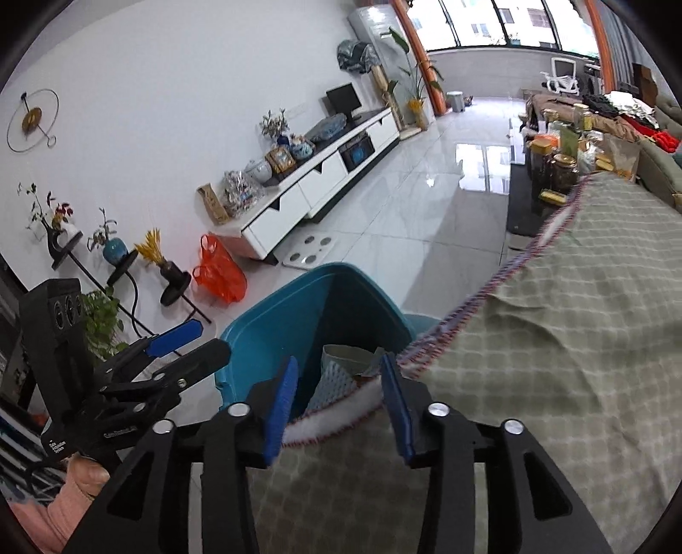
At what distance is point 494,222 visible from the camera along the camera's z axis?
3.712ft

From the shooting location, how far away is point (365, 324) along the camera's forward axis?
0.332 m

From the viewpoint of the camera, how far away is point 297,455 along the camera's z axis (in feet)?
0.380

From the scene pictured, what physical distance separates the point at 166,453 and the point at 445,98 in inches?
154.97

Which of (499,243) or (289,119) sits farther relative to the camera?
(289,119)

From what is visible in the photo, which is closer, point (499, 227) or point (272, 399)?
point (272, 399)

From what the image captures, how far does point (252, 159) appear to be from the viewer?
1.579 meters

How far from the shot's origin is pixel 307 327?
35.0 centimetres

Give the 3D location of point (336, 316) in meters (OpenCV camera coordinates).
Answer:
(0.000, 0.030, 0.346)

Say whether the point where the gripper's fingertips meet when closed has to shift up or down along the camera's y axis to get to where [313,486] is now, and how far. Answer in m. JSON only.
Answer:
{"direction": "down", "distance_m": 0.057}

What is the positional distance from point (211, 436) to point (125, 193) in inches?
61.99

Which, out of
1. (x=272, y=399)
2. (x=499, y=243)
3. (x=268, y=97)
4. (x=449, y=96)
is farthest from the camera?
(x=449, y=96)

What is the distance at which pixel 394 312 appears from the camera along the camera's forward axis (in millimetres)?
231

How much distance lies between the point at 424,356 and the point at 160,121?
5.744 ft

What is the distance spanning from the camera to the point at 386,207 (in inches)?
61.88

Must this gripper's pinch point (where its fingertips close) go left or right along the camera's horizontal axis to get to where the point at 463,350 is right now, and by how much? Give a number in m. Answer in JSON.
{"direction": "right", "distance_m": 0.062}

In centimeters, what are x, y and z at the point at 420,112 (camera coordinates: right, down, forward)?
(92.4, -200.1, 227.9)

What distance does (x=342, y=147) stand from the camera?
5.711 feet

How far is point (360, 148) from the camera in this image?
1.861 m

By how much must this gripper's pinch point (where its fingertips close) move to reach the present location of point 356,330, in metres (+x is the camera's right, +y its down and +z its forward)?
(0.025, 0.014, 0.223)

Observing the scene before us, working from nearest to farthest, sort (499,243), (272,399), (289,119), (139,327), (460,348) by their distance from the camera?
(272,399) < (460,348) < (499,243) < (139,327) < (289,119)

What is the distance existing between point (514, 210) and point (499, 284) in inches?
26.82

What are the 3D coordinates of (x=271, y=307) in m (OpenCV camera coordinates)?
(-0.080, 0.017, 0.315)

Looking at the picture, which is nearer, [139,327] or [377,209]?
[139,327]

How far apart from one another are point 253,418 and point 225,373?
19.9cm

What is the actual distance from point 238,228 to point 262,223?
0.475ft

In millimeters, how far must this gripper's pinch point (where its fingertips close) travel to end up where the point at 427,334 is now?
53
